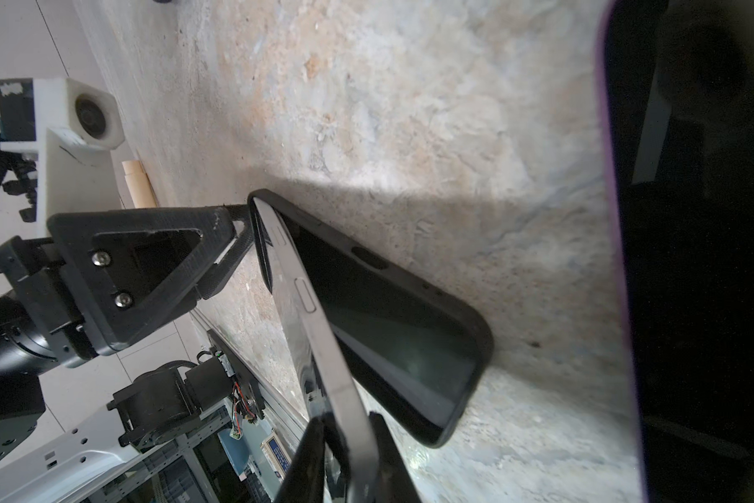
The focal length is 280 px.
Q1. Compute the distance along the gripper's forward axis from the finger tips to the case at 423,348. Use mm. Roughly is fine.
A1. 21

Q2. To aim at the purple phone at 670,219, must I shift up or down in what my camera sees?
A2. up

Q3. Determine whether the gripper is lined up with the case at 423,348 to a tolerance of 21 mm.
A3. no

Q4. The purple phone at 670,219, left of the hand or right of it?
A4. right

